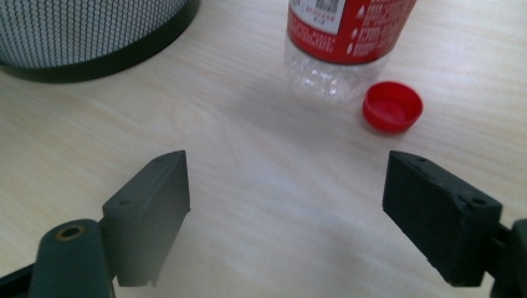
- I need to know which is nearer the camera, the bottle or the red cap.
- the bottle
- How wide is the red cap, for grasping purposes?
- 0.035 m
